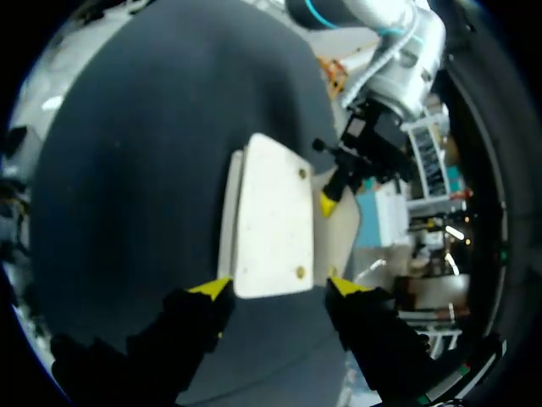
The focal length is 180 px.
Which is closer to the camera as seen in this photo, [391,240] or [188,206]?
[188,206]

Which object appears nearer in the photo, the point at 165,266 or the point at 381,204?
the point at 165,266

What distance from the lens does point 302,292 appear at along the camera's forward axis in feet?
1.073

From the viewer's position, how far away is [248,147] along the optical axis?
212 mm

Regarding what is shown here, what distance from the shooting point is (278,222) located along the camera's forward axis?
0.226 metres

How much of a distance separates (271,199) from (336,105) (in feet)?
10.662

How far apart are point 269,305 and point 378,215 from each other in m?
1.569

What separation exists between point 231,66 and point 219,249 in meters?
0.350

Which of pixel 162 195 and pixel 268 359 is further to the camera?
pixel 268 359

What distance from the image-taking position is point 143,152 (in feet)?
0.542

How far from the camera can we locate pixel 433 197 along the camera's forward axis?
1834 millimetres

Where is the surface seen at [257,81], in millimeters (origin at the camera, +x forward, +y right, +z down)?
(318, -48, -282)

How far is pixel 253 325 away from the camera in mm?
241

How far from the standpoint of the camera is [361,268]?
246.3cm

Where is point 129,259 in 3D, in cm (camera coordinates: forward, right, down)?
(14.3, -16.5, 5.3)

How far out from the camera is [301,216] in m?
0.259

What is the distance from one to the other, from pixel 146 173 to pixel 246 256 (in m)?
0.156

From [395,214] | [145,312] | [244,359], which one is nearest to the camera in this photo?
[145,312]

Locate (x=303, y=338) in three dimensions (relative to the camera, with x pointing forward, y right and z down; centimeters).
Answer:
(31.2, 5.1, 27.0)

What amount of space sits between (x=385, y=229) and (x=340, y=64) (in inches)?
110.47

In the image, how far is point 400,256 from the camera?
3.760 metres

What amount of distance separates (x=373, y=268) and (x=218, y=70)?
349.7 centimetres

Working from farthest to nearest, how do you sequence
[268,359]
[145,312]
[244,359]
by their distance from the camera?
1. [268,359]
2. [244,359]
3. [145,312]
